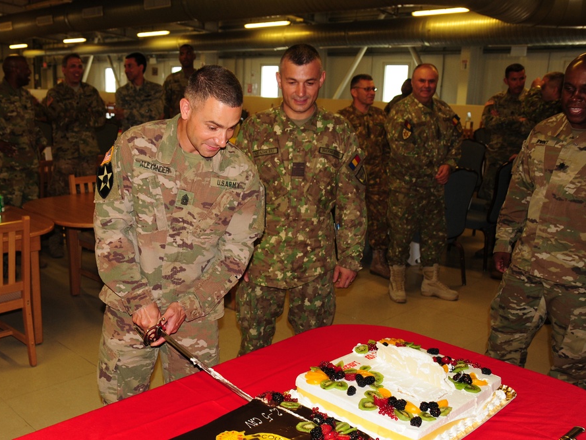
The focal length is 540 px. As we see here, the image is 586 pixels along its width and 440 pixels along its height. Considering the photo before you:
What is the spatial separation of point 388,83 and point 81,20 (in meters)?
7.14

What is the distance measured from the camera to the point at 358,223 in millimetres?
2471

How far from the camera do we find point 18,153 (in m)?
5.01

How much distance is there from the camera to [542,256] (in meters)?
2.35

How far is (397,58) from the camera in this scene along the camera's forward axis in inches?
507

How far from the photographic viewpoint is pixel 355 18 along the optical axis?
39.7 ft

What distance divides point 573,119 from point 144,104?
5116 millimetres

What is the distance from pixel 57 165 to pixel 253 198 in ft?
14.0

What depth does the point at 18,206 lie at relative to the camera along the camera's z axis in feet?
16.7

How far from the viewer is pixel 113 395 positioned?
185 centimetres

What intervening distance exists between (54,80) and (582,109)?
2074cm

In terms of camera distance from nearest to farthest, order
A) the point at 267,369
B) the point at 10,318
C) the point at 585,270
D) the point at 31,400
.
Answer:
1. the point at 267,369
2. the point at 585,270
3. the point at 31,400
4. the point at 10,318

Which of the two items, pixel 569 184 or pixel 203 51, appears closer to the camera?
pixel 569 184

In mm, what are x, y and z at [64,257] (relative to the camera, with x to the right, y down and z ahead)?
(-2345, 385, 5516)

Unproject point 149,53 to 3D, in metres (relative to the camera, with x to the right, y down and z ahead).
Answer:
(-4.39, -5.08, 16.47)

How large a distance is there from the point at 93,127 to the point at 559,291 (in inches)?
190

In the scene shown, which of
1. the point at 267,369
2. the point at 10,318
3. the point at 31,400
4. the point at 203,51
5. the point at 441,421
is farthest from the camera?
the point at 203,51

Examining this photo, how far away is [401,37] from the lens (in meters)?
8.92

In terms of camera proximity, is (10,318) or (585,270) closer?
(585,270)

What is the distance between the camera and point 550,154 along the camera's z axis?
2.37 meters

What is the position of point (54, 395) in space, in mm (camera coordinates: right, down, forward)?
(-1324, 972, 2984)

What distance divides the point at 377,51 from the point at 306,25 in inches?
134

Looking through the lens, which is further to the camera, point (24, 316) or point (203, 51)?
point (203, 51)
